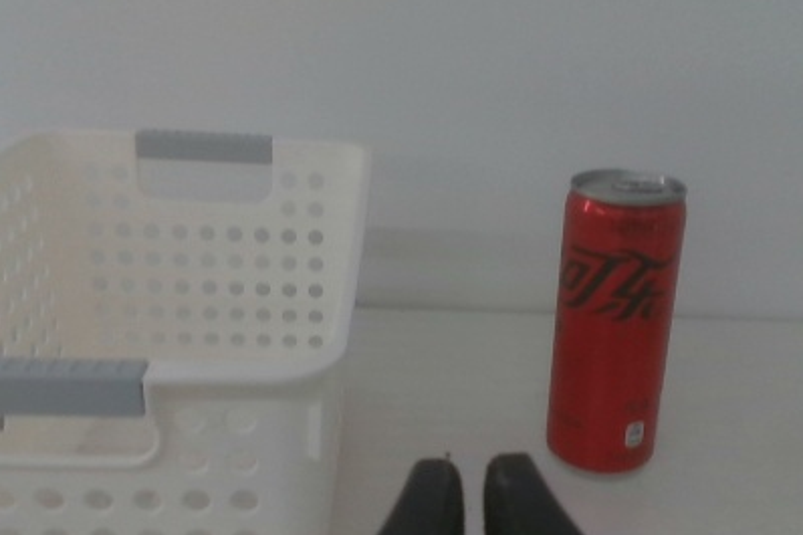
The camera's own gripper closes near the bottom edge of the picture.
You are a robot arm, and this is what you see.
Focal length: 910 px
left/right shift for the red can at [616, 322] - 73 mm to the right.
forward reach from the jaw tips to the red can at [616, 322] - 287 mm.
